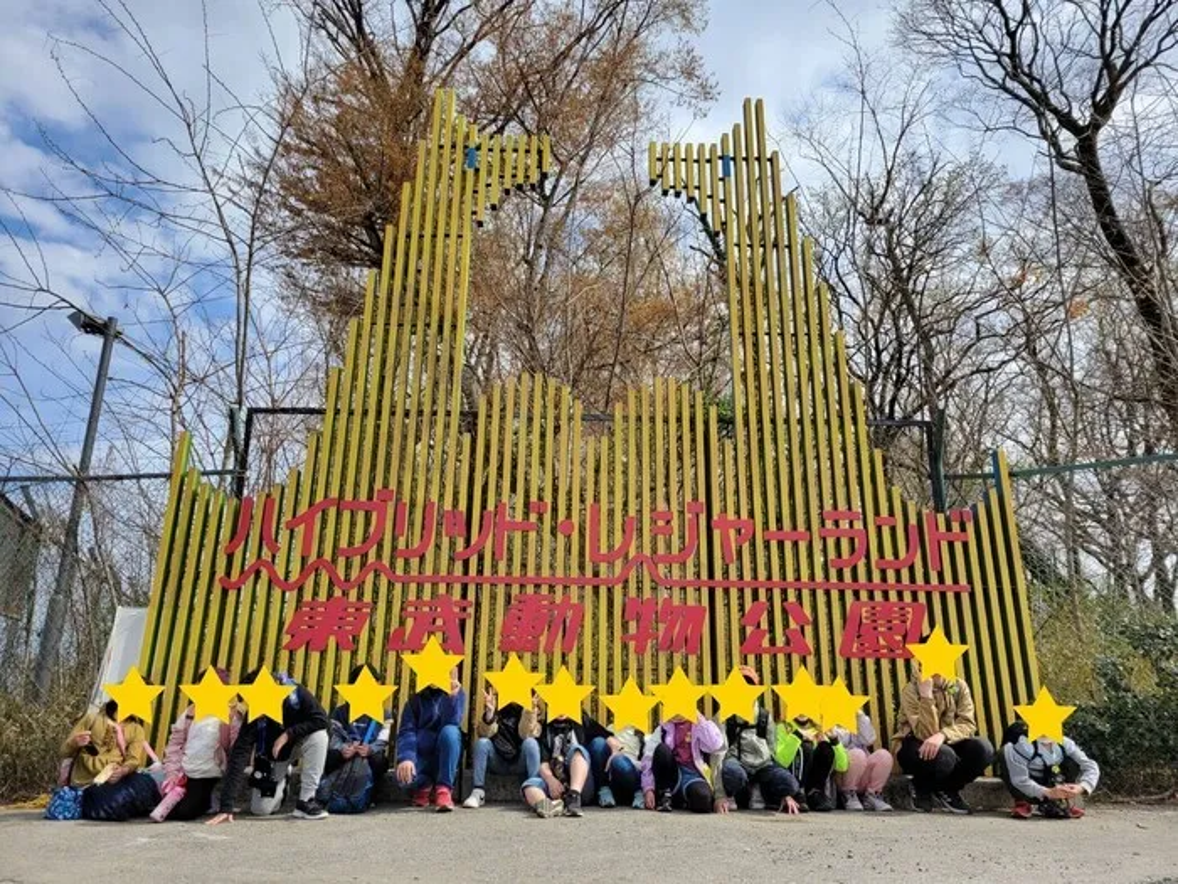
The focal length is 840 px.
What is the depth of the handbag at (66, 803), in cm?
525.4
